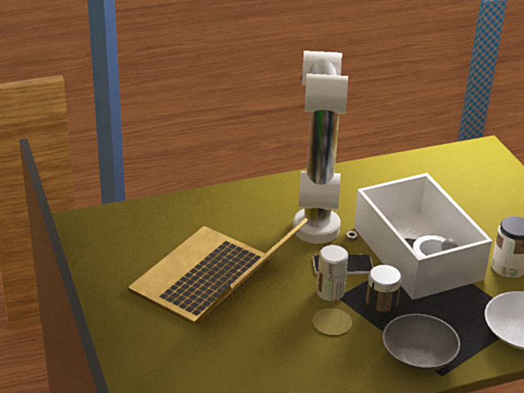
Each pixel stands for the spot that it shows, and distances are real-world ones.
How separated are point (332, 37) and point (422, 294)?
3288 mm

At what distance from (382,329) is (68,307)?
0.721 metres

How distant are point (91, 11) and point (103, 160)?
56.9 centimetres

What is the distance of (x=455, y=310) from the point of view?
249.5cm

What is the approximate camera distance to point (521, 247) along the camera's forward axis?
99.89 inches

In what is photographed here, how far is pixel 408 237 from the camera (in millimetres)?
2713

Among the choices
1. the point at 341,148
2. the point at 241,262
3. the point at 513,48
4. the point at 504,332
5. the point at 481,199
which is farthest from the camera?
the point at 513,48

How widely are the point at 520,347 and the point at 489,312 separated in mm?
129

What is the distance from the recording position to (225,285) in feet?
8.280

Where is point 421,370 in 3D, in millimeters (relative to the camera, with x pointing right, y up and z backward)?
(340, -372, -2288)

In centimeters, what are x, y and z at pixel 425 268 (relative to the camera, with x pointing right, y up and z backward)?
(37.8, -16.6, -247.6)

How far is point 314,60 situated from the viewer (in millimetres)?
2748

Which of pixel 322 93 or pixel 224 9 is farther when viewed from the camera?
pixel 224 9

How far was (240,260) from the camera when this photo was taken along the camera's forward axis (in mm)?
2601

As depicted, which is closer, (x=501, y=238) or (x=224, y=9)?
(x=501, y=238)

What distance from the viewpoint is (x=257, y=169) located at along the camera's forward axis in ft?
15.129

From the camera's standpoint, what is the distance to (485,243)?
8.250ft

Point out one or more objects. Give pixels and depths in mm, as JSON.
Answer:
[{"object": "can", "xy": [382, 292], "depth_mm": 2406}]
